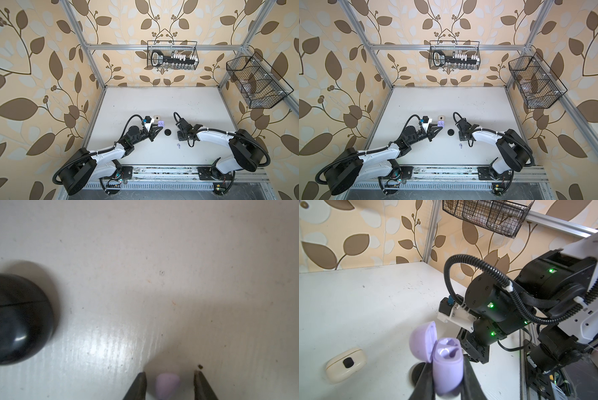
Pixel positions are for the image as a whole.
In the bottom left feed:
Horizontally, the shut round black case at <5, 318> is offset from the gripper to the left.
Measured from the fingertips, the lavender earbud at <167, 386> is 6mm away.
